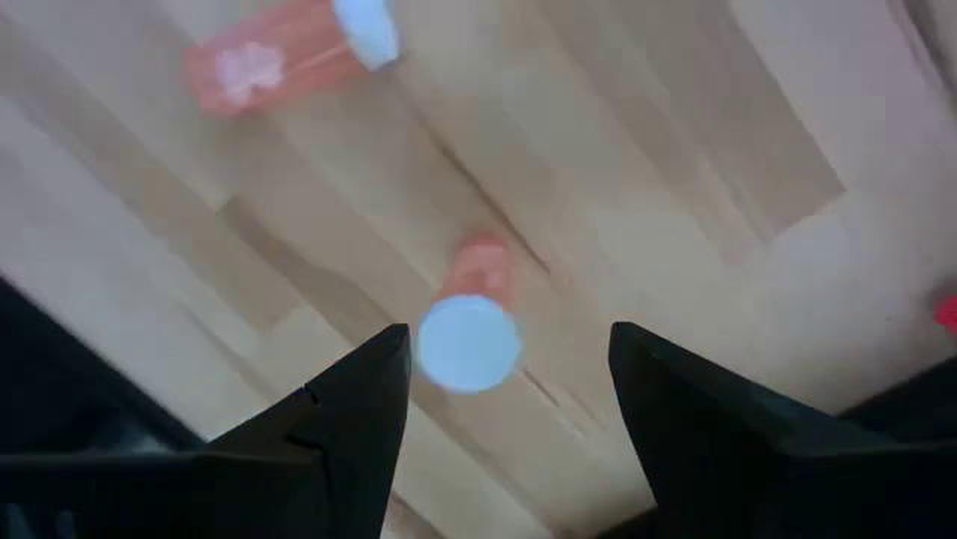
Question: If tape were laid horizontally from the left edge of the picture, which would it reach only using more tape, the small orange medicine bottle located at (317, 42) or the white cap located at (470, 343)?
Answer: The white cap.

Question: Suppose a toss meant for the white cap located at (470, 343) hit the small orange medicine bottle located at (317, 42) instead. Did it go wide to the left or right of the target, as seen by the camera?
Answer: Left.

